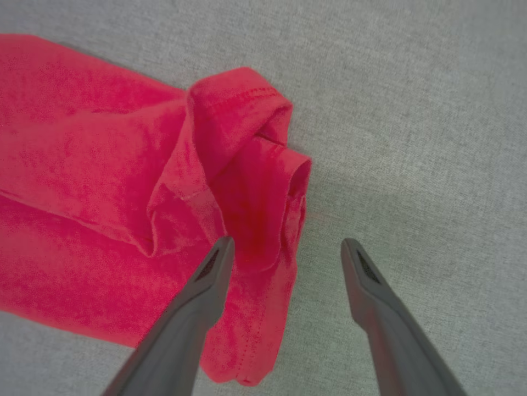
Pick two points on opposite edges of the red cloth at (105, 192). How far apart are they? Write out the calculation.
True size ≈ 13.8 cm
Edge pixels: (83, 334), (126, 70)
Size in pixels = √((126 − 83)² + (334 − 70)²) = 267 px
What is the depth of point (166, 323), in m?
0.067
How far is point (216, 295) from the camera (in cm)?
8.2
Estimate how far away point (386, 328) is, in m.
0.068
